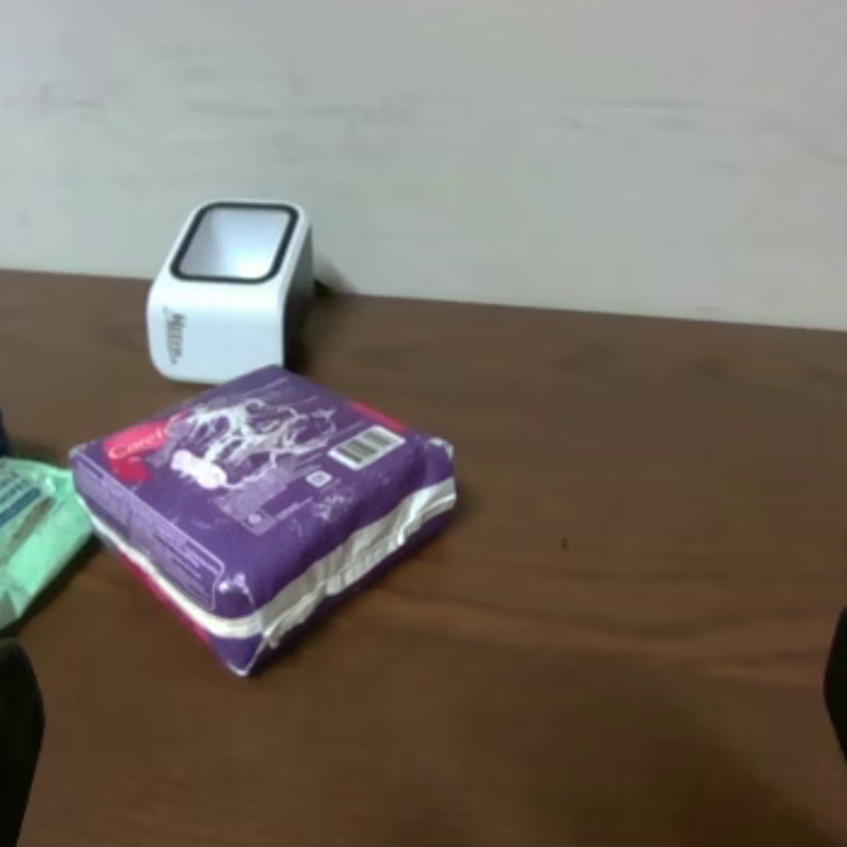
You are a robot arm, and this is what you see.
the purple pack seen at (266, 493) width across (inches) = 4.7
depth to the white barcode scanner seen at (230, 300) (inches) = 18.4
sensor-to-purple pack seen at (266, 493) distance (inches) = 12.1
